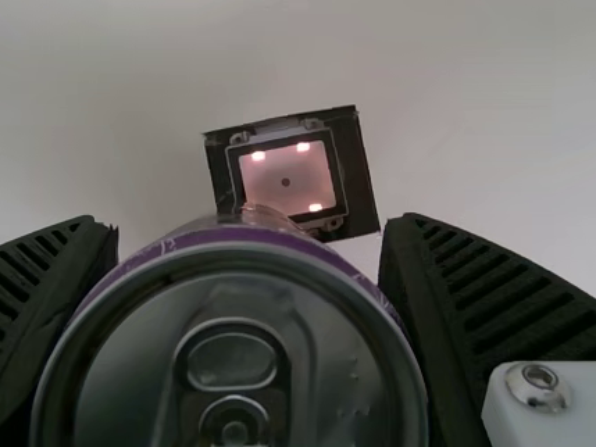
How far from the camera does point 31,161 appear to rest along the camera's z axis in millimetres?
236

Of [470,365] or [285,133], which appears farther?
[285,133]

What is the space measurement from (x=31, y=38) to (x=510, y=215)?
230 millimetres

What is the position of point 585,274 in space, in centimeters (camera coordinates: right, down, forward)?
(13.2, 2.3, 25.2)

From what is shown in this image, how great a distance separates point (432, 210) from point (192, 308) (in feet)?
0.590

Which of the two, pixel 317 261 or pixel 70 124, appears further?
pixel 70 124

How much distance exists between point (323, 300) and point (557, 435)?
0.120ft

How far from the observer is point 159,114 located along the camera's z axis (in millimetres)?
237

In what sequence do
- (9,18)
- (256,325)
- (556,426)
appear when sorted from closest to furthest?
(556,426)
(256,325)
(9,18)

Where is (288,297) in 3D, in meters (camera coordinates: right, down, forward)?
(-0.002, 0.012, 0.087)

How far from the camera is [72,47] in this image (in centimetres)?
23.3

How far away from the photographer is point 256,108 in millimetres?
239

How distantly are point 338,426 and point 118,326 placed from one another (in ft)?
0.121

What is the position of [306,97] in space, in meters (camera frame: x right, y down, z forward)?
(0.004, -0.056, 0.240)

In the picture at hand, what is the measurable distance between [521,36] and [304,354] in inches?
8.41

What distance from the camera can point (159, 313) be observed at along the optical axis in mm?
85

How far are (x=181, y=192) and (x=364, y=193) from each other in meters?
0.082

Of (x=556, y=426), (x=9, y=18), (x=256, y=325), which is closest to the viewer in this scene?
(x=556, y=426)

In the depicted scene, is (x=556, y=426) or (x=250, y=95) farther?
(x=250, y=95)

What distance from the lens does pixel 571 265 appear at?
251 millimetres

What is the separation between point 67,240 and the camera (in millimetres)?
111

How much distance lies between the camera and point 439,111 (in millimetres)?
243

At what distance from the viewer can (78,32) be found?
233 mm
